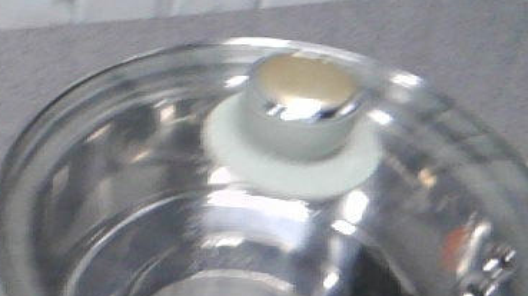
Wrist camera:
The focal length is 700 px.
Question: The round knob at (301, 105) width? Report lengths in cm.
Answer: Around 4.1 centimeters.

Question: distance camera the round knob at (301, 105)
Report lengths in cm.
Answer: Around 25.7 centimeters.

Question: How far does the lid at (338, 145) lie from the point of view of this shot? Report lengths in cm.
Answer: Around 27.0 centimeters.

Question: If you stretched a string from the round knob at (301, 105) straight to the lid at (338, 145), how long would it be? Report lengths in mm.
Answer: Around 25 millimeters.

